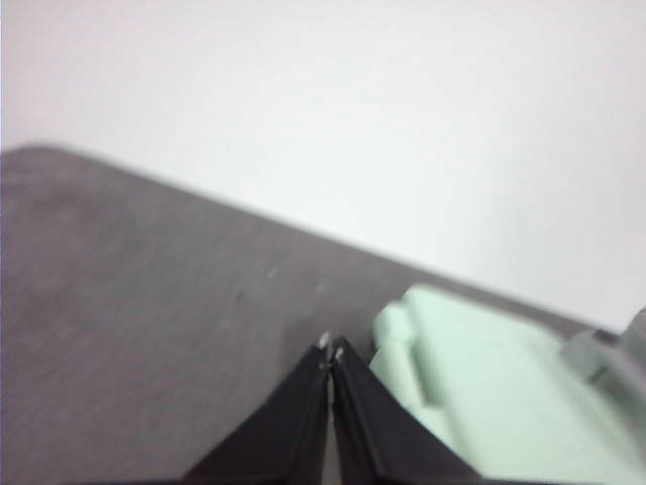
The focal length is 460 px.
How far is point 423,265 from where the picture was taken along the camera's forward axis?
780 millimetres

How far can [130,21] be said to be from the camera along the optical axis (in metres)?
0.633

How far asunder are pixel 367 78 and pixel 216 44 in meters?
0.219

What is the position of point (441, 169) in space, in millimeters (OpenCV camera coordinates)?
(175, -117, 724)

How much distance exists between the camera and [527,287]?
804mm

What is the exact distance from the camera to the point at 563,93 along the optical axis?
2.250 ft

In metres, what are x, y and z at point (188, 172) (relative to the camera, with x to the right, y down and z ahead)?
(-0.219, -0.109, 0.707)

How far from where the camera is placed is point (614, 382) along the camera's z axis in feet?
1.113

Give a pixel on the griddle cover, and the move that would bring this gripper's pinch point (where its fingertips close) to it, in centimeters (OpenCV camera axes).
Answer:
(495,395), offset (10.8, 7.1, 18.2)

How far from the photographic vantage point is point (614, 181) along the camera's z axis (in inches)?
29.10

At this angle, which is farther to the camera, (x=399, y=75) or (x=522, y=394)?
(x=399, y=75)

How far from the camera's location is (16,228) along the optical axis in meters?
0.453

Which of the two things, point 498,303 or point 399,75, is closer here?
point 399,75

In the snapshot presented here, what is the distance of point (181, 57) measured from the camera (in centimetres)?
65.2

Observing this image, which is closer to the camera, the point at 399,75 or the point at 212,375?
the point at 212,375

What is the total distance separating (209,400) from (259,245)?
0.319 metres

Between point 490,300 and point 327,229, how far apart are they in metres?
0.292

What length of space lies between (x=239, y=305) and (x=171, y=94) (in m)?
0.372
